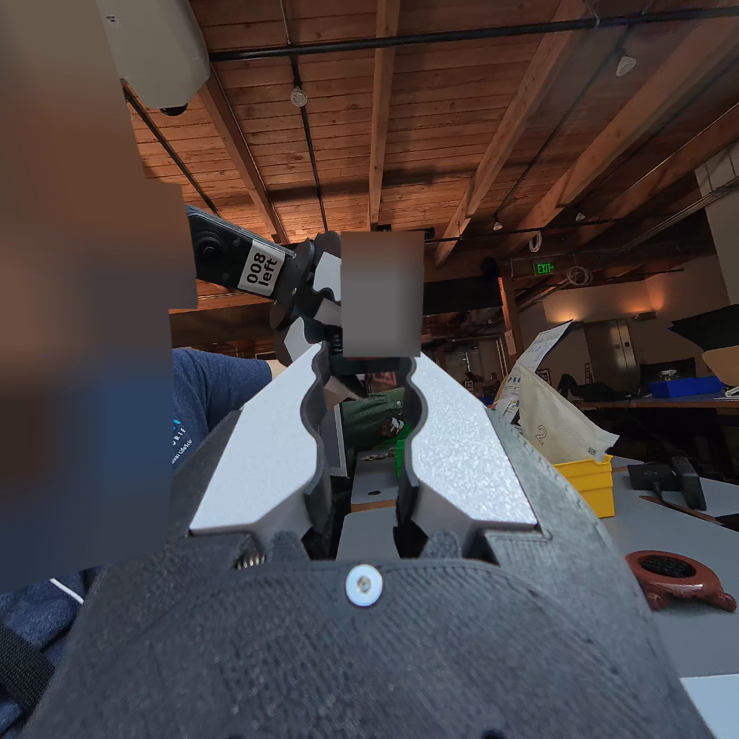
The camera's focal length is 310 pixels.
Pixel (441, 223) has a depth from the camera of 4644 mm.
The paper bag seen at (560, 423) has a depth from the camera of 593 mm.
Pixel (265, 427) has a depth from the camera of 86 mm.
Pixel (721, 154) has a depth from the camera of 3770 mm.
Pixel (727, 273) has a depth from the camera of 3962 mm.
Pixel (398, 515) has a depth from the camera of 673 mm.
